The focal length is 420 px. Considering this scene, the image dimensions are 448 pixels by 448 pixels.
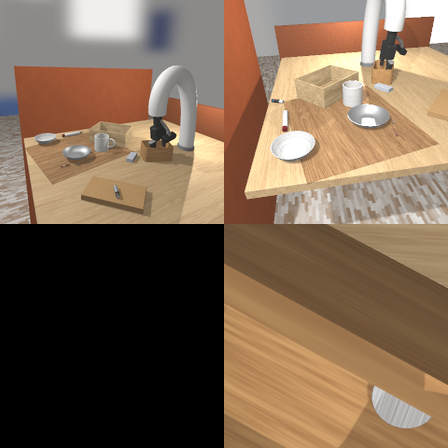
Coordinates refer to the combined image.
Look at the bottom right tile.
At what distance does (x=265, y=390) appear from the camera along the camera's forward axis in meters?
0.140

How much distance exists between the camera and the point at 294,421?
0.141 metres

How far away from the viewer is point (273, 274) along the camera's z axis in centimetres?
6.1

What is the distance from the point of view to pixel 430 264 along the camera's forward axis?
11.9 centimetres

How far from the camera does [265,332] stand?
13.3 cm

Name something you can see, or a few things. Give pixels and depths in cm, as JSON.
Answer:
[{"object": "bin", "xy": [302, 415], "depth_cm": 14.0}]

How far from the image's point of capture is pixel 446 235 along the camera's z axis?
0.116 meters

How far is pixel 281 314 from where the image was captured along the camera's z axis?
0.056 m

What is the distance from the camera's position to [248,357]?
13.7cm
